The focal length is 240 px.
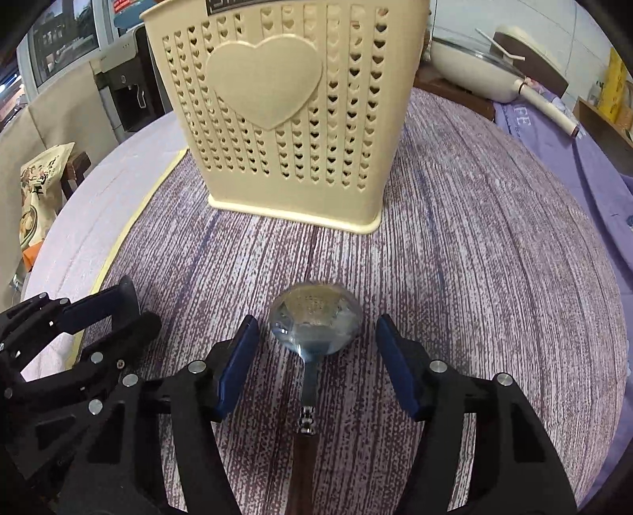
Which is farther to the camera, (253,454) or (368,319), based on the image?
(368,319)

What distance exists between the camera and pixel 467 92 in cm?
42.6

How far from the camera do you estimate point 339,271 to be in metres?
0.144

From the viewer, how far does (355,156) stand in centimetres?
11.6

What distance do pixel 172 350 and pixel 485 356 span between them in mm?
182

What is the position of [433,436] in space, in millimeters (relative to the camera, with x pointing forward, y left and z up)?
(44, -30, -46)

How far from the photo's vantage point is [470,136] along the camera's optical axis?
26.1cm

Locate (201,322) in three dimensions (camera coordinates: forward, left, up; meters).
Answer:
(0.125, 0.066, -0.038)

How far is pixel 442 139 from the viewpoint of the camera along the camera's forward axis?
0.243 metres

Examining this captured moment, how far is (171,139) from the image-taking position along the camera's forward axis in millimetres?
252

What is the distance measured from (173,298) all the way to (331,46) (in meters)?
0.159

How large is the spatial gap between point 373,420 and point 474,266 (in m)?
0.119

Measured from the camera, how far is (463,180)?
0.652 feet

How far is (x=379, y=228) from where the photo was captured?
0.163 m

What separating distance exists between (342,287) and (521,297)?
0.443ft

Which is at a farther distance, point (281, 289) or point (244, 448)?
point (281, 289)

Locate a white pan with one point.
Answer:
(498, 67)

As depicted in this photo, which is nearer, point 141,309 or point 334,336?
point 334,336
